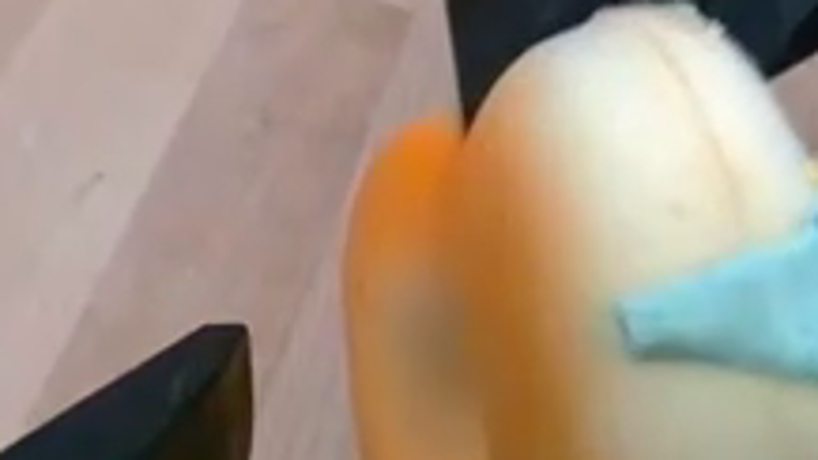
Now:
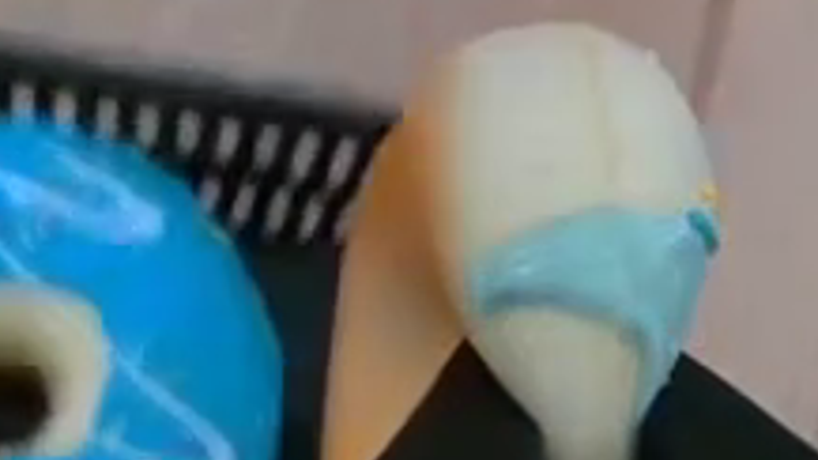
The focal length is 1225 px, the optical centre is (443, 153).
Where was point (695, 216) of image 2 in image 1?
moved
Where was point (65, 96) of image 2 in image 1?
out of view
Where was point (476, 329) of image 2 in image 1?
moved
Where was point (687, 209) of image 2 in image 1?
moved
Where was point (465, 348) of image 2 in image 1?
on the gripper
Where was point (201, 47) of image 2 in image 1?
out of view
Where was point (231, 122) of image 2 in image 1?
out of view
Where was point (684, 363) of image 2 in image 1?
on the gripper
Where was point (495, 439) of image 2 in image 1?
on the gripper
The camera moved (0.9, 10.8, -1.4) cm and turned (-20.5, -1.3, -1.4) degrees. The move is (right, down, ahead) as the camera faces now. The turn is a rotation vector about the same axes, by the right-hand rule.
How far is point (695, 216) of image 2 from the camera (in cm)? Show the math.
In image 1: it moved, so can't triangulate
Estimated depth: about 9.4 cm
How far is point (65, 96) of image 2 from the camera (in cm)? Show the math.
In image 1: out of view, so can't triangulate
Estimated depth: about 20.5 cm
